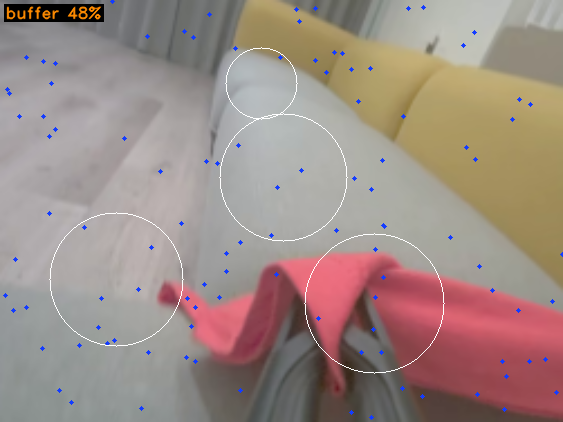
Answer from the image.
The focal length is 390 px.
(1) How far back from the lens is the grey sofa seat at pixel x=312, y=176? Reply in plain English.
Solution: 0.60 meters from the camera.
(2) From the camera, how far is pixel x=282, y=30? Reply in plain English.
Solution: Close to 2.47 meters.
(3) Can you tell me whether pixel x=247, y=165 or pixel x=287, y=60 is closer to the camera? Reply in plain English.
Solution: Pixel x=247, y=165, I think.
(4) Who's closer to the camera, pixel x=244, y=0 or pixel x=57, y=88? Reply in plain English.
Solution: Pixel x=57, y=88 is closer.
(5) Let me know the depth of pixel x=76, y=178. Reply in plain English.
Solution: Close to 1.11 meters.
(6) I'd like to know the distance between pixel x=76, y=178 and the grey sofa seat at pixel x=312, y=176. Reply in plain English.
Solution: About 0.78 meters.
